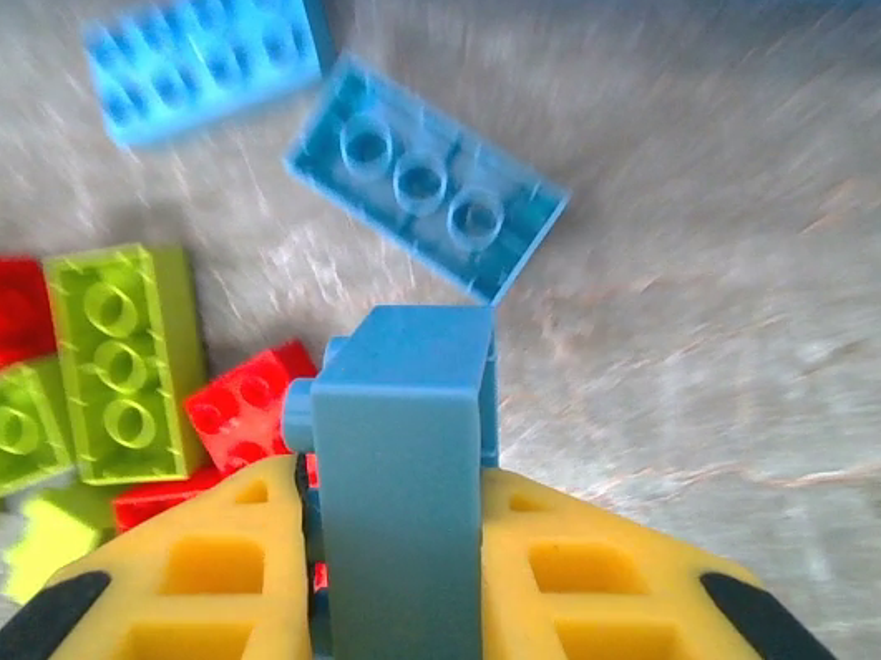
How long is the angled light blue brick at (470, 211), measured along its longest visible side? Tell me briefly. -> I'd guess 6.3 centimetres.
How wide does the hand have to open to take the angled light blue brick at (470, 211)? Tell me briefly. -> My estimate is 3.1 centimetres.
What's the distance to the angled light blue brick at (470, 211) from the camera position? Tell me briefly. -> Approximately 15.7 centimetres.
